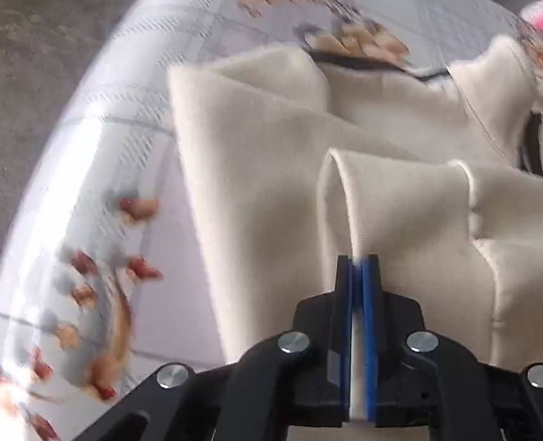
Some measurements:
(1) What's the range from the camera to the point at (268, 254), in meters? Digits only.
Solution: 0.141
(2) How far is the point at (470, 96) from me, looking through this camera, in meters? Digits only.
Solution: 0.227
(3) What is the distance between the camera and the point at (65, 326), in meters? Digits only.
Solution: 0.121
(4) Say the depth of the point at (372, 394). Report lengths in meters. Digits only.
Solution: 0.071
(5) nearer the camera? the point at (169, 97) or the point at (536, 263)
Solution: point at (536, 263)
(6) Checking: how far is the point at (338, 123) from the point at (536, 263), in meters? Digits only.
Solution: 0.115
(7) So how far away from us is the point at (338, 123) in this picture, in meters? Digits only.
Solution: 0.181
